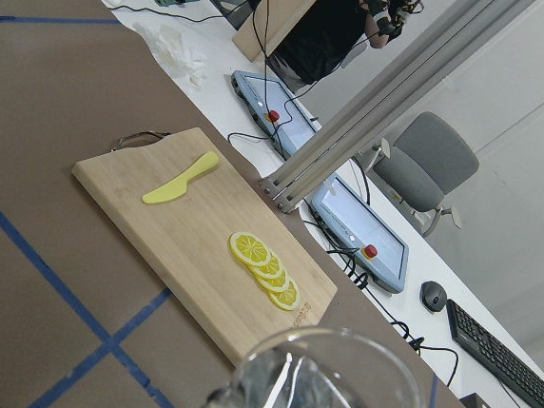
The spot at (383, 203) or the spot at (355, 134), which one's closer?
spot at (355, 134)

The spot at (117, 259) or the spot at (67, 337), which one's closer?
spot at (67, 337)

The spot at (68, 262) or the spot at (495, 28), which one's closer?
spot at (68, 262)

How far back from the lens is the spot at (319, 315) (inches)? Leave out the unit.
23.5

What is the distance between the spot at (67, 337) and the spot at (355, 134), measured point to point (inches)? Leave out the unit.
17.2

Estimate the true distance between the spot at (68, 262) and the spot at (117, 259). I need it in inches. Leave out the unit.
2.0

